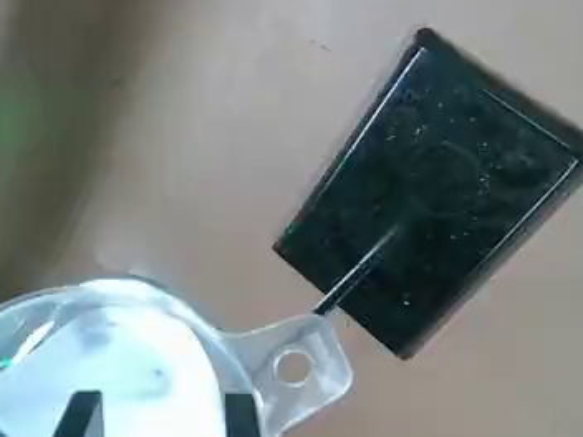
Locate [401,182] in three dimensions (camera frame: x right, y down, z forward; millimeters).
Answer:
(74, -25, 456)

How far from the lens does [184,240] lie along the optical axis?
577 mm

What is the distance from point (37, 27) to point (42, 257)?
24.7cm

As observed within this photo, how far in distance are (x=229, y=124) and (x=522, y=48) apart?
8.71 inches

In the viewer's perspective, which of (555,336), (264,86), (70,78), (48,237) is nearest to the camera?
(555,336)

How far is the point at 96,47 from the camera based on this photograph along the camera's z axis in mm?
554

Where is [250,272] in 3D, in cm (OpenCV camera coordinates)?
(-3.6, 4.6, 55.4)

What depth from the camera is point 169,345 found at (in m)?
0.182

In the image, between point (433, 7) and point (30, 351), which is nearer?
point (30, 351)

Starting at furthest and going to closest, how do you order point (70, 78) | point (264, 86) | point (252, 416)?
1. point (70, 78)
2. point (264, 86)
3. point (252, 416)

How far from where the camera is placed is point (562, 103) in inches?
16.29

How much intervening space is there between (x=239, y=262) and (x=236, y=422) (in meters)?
0.426

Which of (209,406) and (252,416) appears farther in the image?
(209,406)

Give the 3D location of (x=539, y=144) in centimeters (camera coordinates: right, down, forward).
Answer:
(14.8, -4.5, 41.0)

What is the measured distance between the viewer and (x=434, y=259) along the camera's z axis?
463 millimetres

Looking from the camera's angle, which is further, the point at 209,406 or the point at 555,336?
the point at 555,336

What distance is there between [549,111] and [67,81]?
16.10 inches

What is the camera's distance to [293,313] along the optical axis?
0.549 meters

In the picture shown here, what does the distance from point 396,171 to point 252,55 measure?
0.143m

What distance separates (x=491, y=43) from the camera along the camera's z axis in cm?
41.9

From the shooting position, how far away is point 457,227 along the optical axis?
0.449 meters

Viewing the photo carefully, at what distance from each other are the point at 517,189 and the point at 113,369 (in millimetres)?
316

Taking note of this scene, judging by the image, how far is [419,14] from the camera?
432 mm
